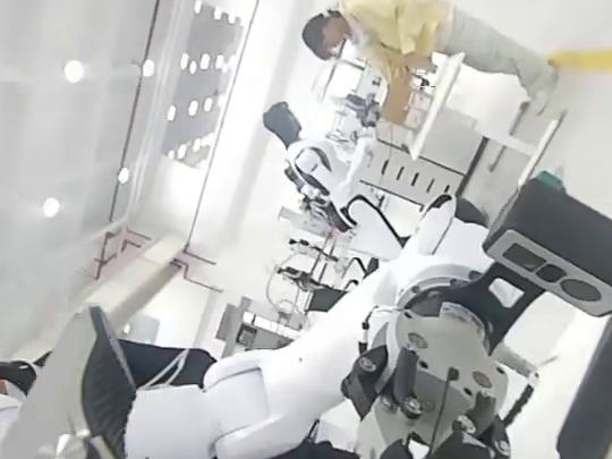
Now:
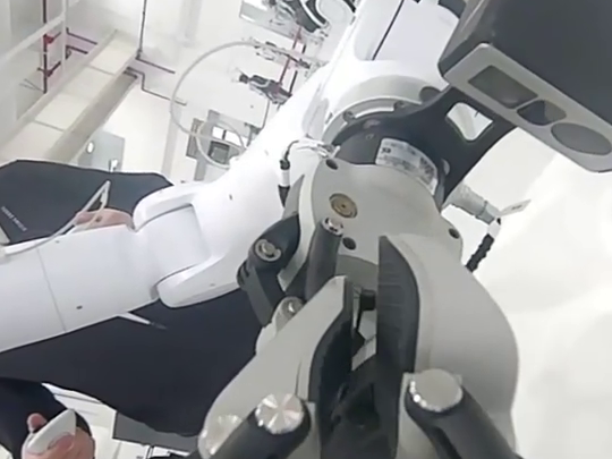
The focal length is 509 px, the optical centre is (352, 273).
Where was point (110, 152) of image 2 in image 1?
[145, 332]
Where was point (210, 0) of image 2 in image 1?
[253, 207]
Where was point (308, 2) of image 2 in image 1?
[342, 209]
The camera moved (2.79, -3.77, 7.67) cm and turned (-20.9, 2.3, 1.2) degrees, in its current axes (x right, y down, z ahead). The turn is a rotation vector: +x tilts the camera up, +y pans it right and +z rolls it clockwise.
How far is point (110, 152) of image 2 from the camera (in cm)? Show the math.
Match in image 1: (145, 332)
Lens distortion: small
Corrected for the turn = (145, 332) rotated by (20.9, -2.3, -1.2) degrees = (115, 148)
Disparity in x = 115 - 110 = 5 px, too small to triangulate
Depth ~ 611.6 cm
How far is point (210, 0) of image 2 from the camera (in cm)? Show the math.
Match in image 1: (253, 207)
Lens distortion: small
Corrected for the turn = (253, 207) rotated by (20.9, -2.3, -1.2) degrees = (214, 0)
Disparity in x = 214 - 210 = 4 px, too small to triangulate
Depth ~ 606.2 cm
